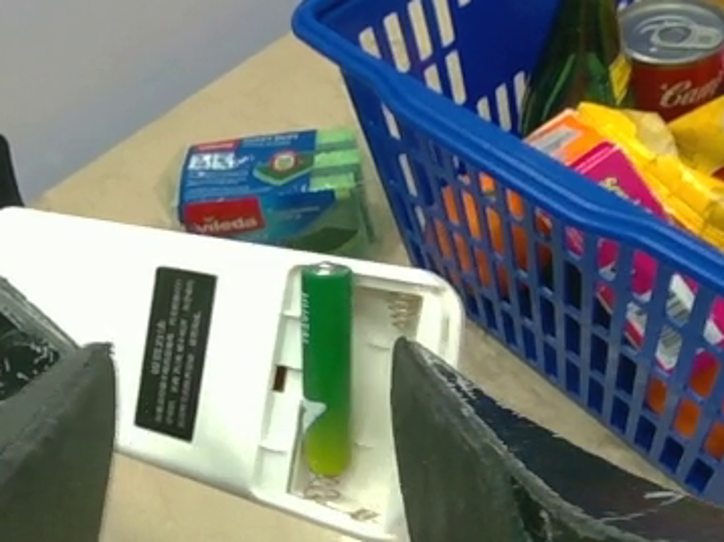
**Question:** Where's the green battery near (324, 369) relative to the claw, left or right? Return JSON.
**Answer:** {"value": "right"}

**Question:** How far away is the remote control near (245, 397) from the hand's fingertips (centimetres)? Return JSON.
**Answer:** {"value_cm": 1.7}

